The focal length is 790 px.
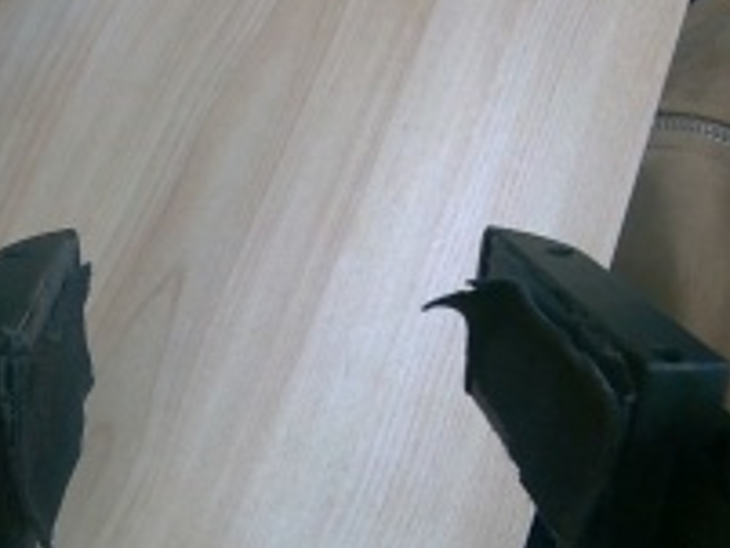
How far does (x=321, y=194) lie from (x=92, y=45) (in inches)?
3.30

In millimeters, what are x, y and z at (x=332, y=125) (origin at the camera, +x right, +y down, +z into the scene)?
(-11, -47, 252)

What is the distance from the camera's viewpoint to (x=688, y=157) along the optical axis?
0.293m

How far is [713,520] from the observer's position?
8.0 centimetres

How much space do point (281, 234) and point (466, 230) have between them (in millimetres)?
60

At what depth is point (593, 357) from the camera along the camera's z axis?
8.5 centimetres

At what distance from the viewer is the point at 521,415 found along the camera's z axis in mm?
99

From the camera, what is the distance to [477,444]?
0.803ft

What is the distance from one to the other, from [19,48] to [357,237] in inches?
4.63

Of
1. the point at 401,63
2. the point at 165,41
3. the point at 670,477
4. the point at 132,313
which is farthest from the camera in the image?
the point at 401,63

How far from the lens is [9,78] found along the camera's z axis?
0.223 meters

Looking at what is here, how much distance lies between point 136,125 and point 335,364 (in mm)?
94

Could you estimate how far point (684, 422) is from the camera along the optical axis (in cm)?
8.0

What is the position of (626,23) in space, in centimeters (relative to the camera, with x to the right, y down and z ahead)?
(8.8, -8.7, 29.5)

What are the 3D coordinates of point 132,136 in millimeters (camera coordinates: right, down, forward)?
(-70, -42, 231)

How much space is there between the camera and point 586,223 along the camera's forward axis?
0.273 meters

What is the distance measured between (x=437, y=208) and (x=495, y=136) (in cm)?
3.3

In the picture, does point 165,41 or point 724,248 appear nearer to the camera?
point 165,41

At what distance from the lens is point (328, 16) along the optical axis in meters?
0.260

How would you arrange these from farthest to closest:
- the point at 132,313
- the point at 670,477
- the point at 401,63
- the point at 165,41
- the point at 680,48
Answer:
the point at 680,48
the point at 401,63
the point at 165,41
the point at 132,313
the point at 670,477

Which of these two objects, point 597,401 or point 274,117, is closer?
point 597,401

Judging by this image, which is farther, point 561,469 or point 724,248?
point 724,248

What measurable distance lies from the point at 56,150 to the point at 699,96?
0.734ft
